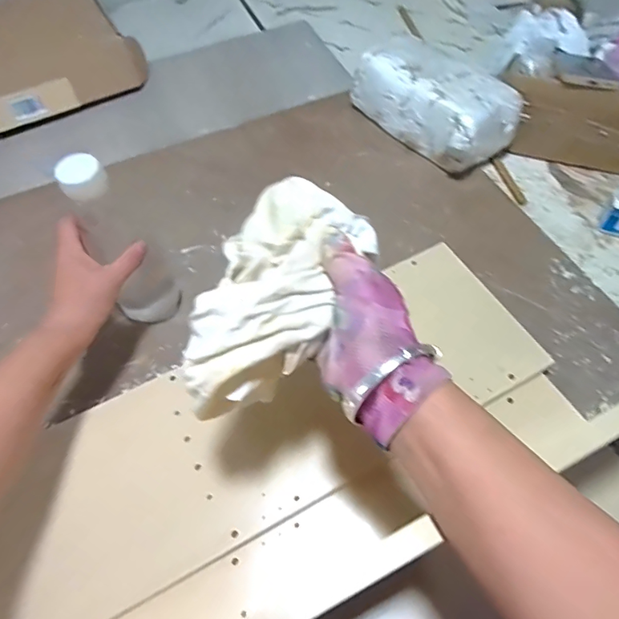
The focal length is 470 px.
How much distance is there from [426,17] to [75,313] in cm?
96.4

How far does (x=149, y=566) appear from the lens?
0.426m

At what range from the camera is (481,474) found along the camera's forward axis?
22.8 centimetres

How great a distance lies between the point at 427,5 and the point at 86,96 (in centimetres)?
73.0

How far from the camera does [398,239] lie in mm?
671

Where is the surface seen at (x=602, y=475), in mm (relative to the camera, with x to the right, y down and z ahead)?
(278, 158, 445)

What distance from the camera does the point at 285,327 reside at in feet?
0.971

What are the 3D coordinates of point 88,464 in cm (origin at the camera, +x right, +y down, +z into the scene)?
(-22.2, 15.6, 46.9)

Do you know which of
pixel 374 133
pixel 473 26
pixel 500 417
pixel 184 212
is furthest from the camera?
pixel 473 26

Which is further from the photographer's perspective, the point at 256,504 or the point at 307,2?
the point at 307,2

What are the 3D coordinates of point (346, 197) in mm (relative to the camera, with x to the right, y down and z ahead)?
(57, -170, 712)

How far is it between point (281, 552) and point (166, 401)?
194 millimetres

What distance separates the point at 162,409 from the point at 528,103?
0.666 metres

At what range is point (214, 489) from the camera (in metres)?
0.455

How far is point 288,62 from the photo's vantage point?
3.013 ft

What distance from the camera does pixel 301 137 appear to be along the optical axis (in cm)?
78.2

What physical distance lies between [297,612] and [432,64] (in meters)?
0.713

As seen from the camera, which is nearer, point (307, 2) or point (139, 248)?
point (139, 248)

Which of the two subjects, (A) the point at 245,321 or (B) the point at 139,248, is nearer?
(A) the point at 245,321

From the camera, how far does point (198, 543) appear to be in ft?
1.418

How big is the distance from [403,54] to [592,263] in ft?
1.348

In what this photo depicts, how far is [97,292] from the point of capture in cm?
44.9

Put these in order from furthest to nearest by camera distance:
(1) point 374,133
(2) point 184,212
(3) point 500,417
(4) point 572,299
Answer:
(1) point 374,133 > (2) point 184,212 > (4) point 572,299 > (3) point 500,417
